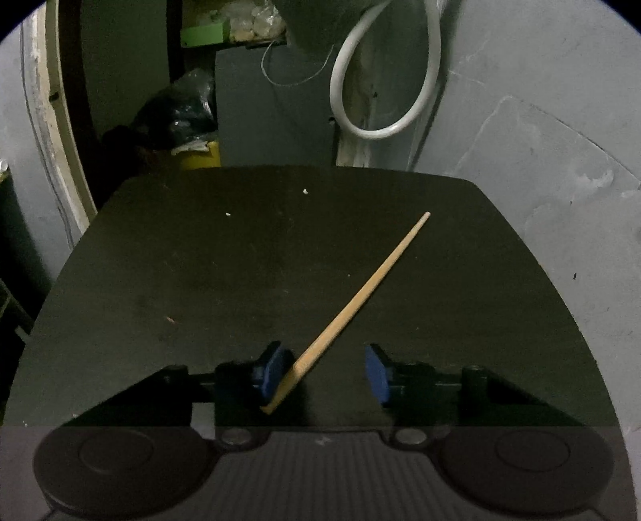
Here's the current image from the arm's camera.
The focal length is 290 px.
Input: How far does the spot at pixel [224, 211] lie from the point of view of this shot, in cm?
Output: 26.4 cm.
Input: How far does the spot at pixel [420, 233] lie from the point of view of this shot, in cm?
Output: 26.3 cm.
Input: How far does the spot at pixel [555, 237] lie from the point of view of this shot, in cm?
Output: 23.7 cm.
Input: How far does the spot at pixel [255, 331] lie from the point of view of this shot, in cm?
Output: 17.8 cm.
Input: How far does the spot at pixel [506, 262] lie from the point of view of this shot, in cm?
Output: 24.7 cm.
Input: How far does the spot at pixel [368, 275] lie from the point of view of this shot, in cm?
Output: 21.9 cm.
